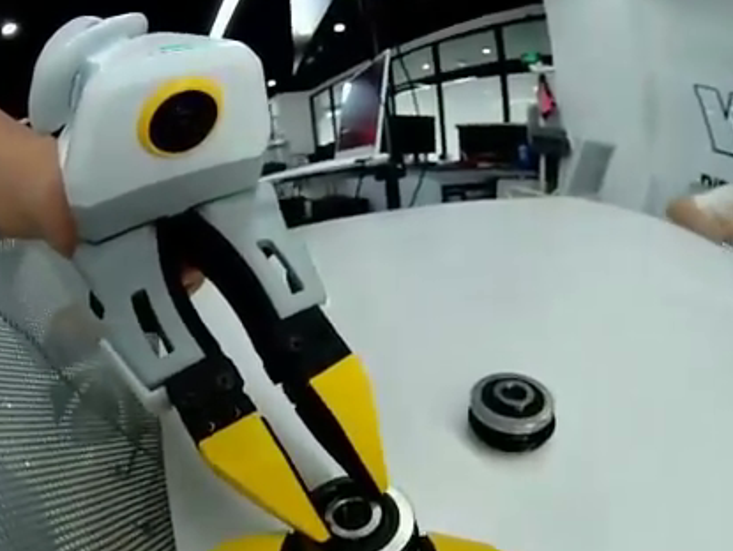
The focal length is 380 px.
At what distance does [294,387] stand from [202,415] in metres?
0.04

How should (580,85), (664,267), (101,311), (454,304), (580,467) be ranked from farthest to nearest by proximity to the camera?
(580,85) → (664,267) → (454,304) → (580,467) → (101,311)

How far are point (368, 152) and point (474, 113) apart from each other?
3.34 m

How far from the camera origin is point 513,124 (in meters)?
2.94

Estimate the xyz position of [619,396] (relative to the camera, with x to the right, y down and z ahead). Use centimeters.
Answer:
(15.1, 6.4, 17.6)

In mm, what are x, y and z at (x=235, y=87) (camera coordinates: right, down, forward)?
(-37, -57, 96)

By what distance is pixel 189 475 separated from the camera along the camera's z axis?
14.4 centimetres

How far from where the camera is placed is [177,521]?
11.7cm

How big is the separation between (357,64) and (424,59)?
973mm

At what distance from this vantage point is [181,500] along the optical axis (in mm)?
129

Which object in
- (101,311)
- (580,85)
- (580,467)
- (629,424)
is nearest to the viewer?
(101,311)

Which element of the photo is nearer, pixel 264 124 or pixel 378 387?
pixel 264 124

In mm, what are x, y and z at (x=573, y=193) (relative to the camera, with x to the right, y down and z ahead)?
(1008, -450, 1624)

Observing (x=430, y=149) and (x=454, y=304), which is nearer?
(x=454, y=304)

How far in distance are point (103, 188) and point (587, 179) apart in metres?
2.00

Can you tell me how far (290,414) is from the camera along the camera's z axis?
0.614 feet

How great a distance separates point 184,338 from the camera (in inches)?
4.19

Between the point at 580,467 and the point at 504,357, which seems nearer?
the point at 580,467

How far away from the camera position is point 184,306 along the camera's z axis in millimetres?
114

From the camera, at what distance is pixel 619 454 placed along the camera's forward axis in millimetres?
135

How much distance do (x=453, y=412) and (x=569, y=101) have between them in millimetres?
2759

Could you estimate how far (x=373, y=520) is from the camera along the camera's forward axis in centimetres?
10.2

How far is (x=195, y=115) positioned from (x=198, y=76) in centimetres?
1.2
